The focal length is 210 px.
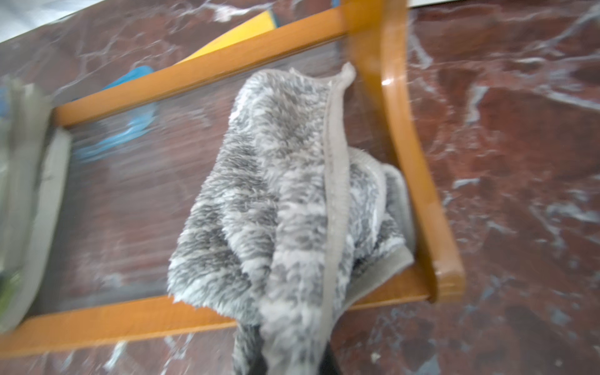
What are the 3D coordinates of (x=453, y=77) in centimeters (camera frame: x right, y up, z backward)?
(11.7, 7.6, -15.4)

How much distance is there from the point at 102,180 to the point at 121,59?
143 mm

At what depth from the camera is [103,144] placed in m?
0.201

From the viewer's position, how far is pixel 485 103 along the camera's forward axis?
14.4 cm

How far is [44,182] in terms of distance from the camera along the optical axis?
168 mm

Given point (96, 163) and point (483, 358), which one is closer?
point (483, 358)

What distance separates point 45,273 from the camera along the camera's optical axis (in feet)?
0.573

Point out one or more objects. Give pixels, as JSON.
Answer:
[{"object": "cloth", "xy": [286, 194]}]

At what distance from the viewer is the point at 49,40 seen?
0.287 meters

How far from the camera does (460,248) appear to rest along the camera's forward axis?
124 mm

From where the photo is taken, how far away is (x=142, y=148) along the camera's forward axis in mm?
191

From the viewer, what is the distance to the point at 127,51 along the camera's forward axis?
0.243m

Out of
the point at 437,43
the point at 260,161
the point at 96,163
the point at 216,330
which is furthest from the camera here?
the point at 96,163

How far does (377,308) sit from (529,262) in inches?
3.38

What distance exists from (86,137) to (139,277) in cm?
15.0

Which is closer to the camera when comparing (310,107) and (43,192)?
(310,107)

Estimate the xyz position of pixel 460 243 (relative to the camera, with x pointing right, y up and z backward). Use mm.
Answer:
(99, -30, -124)
